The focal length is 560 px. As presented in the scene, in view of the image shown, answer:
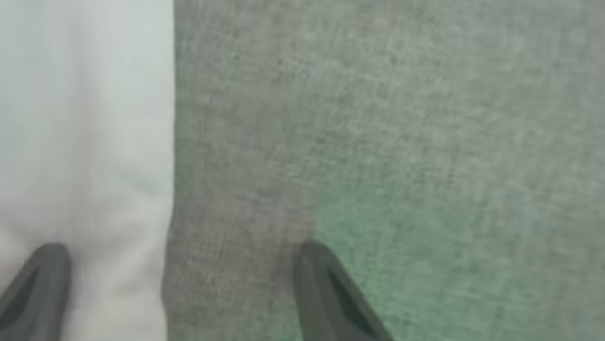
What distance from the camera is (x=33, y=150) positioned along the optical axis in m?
0.094

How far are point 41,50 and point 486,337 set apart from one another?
0.114m

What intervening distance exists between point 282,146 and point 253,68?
1.8cm

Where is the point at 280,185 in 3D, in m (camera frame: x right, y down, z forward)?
(-0.005, 0.003, 0.124)

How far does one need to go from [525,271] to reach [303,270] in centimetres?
6.2

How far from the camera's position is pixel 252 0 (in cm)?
12.3

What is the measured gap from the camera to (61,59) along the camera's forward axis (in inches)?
3.79

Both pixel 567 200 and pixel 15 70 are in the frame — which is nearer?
pixel 15 70

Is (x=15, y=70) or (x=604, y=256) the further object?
(x=604, y=256)

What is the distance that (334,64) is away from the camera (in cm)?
12.8

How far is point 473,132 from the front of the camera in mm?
137

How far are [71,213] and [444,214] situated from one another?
8.2cm

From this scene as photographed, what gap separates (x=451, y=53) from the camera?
0.136 metres

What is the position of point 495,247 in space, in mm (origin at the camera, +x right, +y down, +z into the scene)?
(42, 17, 137)

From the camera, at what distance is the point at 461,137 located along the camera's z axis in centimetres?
13.6

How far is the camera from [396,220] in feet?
0.430

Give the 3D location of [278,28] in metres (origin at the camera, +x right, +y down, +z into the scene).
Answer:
(-0.005, -0.031, 0.124)

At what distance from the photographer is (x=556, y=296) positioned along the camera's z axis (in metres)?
0.142

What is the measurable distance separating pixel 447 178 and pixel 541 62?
36 mm

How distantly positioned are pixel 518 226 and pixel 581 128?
0.028m
